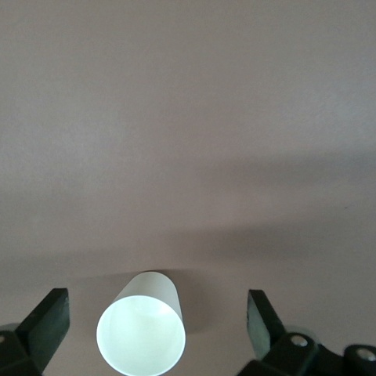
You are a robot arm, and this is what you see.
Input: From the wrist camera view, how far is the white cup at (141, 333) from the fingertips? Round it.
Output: Distance is 7in.
